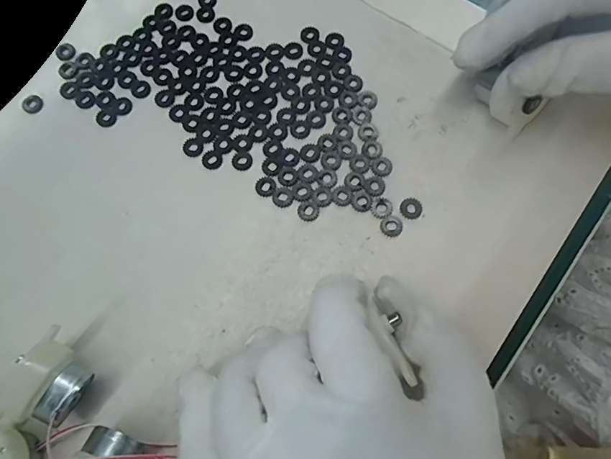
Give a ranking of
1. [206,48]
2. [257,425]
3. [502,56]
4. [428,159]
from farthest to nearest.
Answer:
[206,48] > [428,159] > [502,56] > [257,425]

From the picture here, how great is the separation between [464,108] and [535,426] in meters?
0.217

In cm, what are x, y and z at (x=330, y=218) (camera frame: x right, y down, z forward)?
(1.2, -0.6, 21.1)

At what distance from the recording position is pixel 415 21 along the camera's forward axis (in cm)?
24.1

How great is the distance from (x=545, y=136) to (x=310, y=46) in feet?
0.443

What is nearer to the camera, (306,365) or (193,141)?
(306,365)

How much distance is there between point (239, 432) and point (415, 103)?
7.07 inches

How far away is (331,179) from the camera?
21.5cm

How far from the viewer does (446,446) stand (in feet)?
0.452

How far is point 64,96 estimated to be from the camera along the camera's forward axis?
234mm

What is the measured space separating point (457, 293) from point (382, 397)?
0.265 ft

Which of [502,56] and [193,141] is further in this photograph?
[193,141]

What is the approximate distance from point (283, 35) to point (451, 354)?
0.189 m

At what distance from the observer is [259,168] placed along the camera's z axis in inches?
8.60

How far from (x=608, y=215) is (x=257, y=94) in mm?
289

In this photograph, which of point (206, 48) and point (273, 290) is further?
point (206, 48)

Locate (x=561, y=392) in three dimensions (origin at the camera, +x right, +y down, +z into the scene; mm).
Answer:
(153, 98, 252)

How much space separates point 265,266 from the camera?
0.204 metres

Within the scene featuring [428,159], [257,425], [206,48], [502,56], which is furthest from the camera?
[206,48]

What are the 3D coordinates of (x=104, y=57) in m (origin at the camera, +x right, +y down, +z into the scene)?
(-0.115, -0.098, 0.240)

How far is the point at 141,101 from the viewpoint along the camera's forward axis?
0.232 metres

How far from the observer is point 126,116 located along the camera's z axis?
0.230m

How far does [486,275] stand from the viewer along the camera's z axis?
202 millimetres
